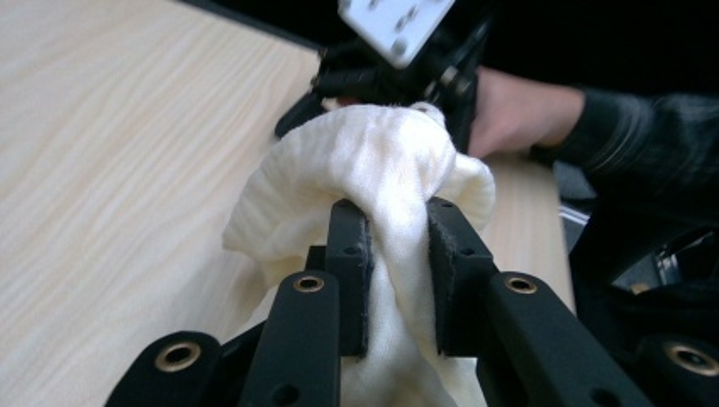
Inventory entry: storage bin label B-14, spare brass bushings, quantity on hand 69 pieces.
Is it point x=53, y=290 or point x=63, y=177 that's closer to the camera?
point x=53, y=290
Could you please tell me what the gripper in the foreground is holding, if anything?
A whitish cloth
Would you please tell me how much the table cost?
I can't tell from the photo.
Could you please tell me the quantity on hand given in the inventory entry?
69 pieces
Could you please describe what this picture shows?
Black gripper jaws pinch a whitish cloth above a light wood-grain table, while a person's hand in a dark plaid sleeve is next to another black device behind it.
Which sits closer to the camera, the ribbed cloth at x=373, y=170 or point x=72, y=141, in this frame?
the ribbed cloth at x=373, y=170
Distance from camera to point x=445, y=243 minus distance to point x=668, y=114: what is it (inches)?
-7.6 inches
